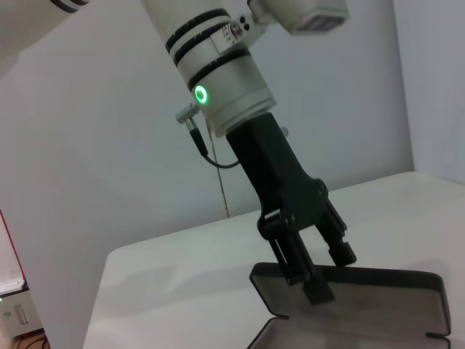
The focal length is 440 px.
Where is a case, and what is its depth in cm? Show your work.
Pixel: (376, 321)
Opposite edges: (266, 306), (447, 306)
Size in pixels = 447 - 266 = 181 px
Real size ≈ 16.0 cm
Depth = focal length × real size / size in pixels = 440 × 16.0 / 181 = 38.9 cm
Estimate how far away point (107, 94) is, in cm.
73.2
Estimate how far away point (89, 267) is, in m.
0.804
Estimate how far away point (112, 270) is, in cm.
67.0
